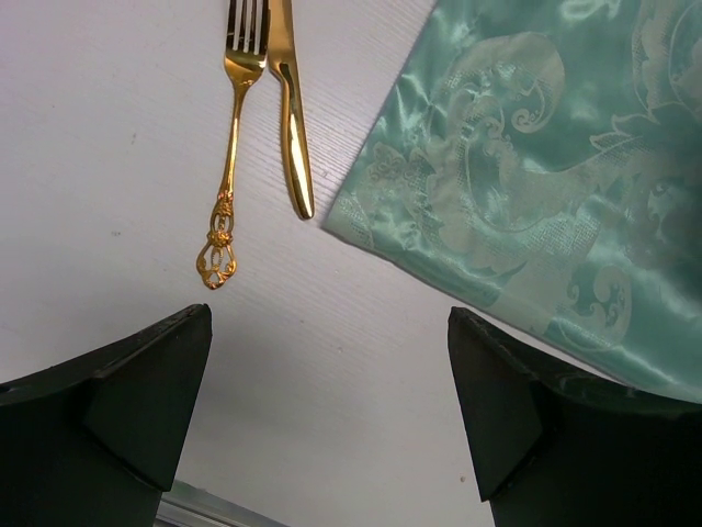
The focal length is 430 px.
(1) Pick the nearer of the point at 677,496 and the point at 167,392.
Solution: Of the point at 677,496 and the point at 167,392, the one in front from the camera's view is the point at 677,496.
(2) Checking: how far is the point at 532,138 from my camera right now?
Solution: From where the picture was taken, the point at 532,138 is about 31.7cm away.
(3) How far does the camera sit from the point at 506,283?
Solution: The point at 506,283 appears at a camera distance of 31.7cm.
(4) Determine the distance from the point at 506,283 to the point at 442,327.
Solution: Measured point to point, the point at 506,283 and the point at 442,327 are 5.7cm apart.
